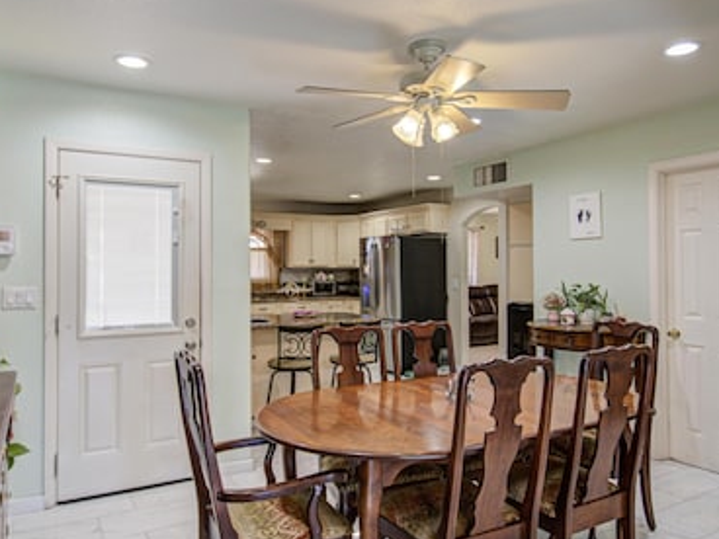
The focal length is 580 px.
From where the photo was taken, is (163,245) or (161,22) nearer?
(161,22)

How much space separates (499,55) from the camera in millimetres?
2844

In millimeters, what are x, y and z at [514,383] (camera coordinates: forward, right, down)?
(1884, 498, 363)

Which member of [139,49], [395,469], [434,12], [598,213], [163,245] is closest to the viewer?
[395,469]

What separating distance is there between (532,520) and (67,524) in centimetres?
241

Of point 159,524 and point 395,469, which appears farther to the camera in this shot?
point 159,524

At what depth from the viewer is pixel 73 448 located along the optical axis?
3.38 meters

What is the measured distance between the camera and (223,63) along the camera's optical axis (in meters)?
2.97

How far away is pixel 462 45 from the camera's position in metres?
2.71

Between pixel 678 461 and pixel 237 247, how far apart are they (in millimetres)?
3346

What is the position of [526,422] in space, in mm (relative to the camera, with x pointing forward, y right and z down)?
(2304, 653, 595)

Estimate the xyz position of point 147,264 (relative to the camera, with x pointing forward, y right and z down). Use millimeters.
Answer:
(3590, -1310, -36)

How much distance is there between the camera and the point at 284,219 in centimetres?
863

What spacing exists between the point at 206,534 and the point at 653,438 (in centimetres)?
324

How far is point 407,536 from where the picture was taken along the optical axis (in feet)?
6.91

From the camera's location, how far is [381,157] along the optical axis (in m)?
5.57

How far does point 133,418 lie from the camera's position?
140 inches

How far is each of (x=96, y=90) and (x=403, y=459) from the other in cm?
281

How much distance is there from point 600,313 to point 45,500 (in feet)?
12.4

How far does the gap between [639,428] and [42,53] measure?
322cm

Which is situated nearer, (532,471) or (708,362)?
(532,471)

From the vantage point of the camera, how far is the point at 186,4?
2.31 meters

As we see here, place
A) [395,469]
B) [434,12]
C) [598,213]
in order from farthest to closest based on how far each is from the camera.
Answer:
[598,213] > [434,12] > [395,469]
